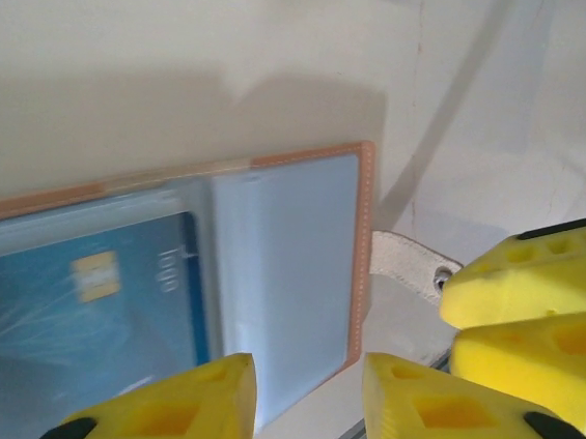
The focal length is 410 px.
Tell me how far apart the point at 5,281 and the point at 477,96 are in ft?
0.728

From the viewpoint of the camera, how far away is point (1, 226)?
0.081 m

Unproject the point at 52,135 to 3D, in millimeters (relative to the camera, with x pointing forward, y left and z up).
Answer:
(90, 53, 19)

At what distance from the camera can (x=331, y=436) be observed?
0.678ft

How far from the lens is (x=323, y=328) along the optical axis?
159mm

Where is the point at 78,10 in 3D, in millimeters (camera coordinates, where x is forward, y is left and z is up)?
(87, 46, 45)

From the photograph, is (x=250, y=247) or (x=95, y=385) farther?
(x=250, y=247)

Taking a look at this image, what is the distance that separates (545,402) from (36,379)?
0.112 meters

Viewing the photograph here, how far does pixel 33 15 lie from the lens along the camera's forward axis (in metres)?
0.083

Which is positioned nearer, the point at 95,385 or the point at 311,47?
the point at 95,385

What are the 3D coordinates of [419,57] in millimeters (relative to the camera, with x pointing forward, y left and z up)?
(173, -54, 69)

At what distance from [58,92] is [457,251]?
0.229 m

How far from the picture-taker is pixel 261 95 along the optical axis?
0.408 feet

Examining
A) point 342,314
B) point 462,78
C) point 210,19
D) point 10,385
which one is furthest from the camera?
point 462,78

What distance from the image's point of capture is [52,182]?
0.303ft

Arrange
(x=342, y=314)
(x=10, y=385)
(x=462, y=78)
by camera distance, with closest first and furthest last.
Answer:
(x=10, y=385) → (x=342, y=314) → (x=462, y=78)

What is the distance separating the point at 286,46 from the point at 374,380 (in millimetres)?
99

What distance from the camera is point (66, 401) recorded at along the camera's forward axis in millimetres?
95

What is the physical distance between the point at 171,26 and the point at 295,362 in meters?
0.118

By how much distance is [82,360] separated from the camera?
0.312 ft

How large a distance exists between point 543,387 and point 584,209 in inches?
18.44

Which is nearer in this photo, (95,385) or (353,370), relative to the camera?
(95,385)

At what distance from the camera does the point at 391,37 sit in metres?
0.157
